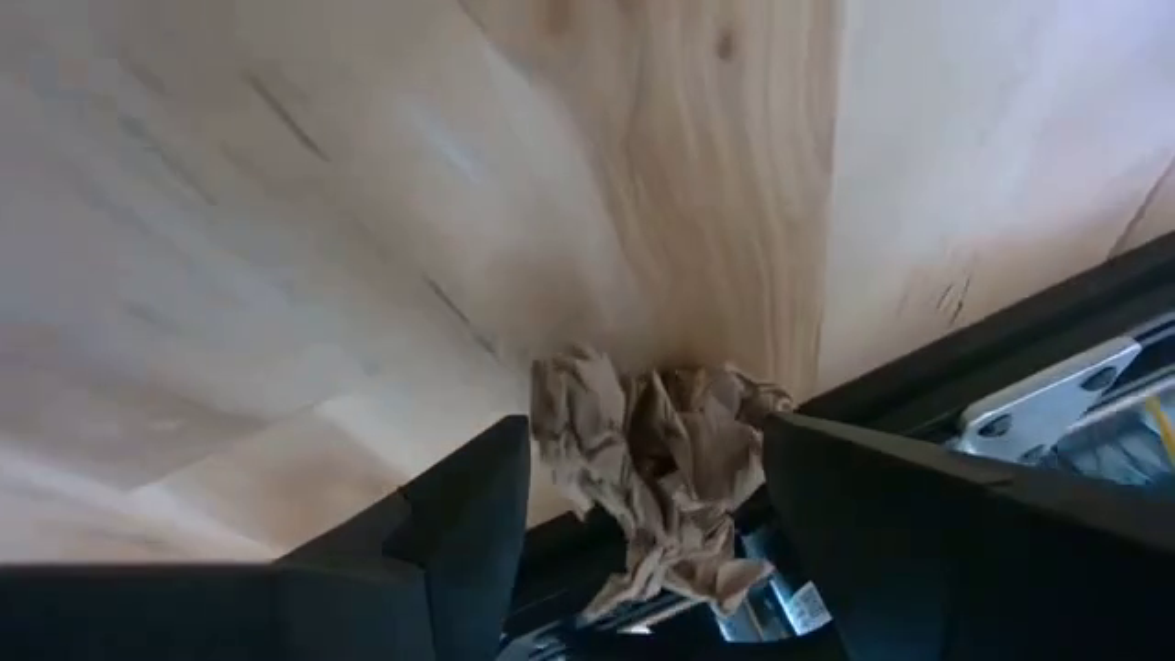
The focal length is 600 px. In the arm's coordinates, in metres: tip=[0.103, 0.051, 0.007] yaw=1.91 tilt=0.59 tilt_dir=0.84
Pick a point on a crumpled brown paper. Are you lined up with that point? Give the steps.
Crumpled brown paper: at (641, 458)
Spot straight below the gripper: (640, 418)
Gap right in the image ≈ 0.000 m
Gap up in the image ≈ -0.006 m
Image right, in the arm's axes = (cos(yaw), sin(yaw)) = (cos(1.91), sin(1.91)) = (-0.333, 0.943)
Image up, in the arm's axes = (-sin(yaw), cos(yaw)) = (-0.943, -0.333)
Move = gap right × image right + gap up × image up = 0.000 × (-0.333, 0.943) + (-0.006) × (-0.943, -0.333) = (0.006, 0.002) m
New position = tip + move = (0.103, 0.051) + (0.006, 0.002) = (0.109, 0.053) m
Distance to move = √(0.006² + 0.002²) = 0.006 m
Lined up (within 0.02 m)? 0.006 < 0.02, so yes
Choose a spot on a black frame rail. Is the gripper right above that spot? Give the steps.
Black frame rail: at (1029, 349)
Spot straight below the gripper: (640, 418)
Gap right in the image ≈ 0.118 m
Gap up in the image ≈ -0.031 m, ignoring height (the point only appears above the landing spot because of the viewpoint)
Image right, in the arm's axes = (cos(yaw), sin(yaw)) = (cos(1.91), sin(1.91)) = (-0.333, 0.943)
Image up, in the arm's axes = (-sin(yaw), cos(yaw)) = (-0.943, -0.333)
Move = gap right × image right + gap up × image up = 0.118 × (-0.333, 0.943) + (-0.031) × (-0.943, -0.333) = (-0.010, 0.122) m
New position = tip + move = (0.103, 0.051) + (-0.010, 0.122) = (0.093, 0.173) m
Distance to move = √((-0.010)² + 0.122²) = 0.122 m
Lined up (within 0.02 m)? 0.122 ≥ 0.02, so no
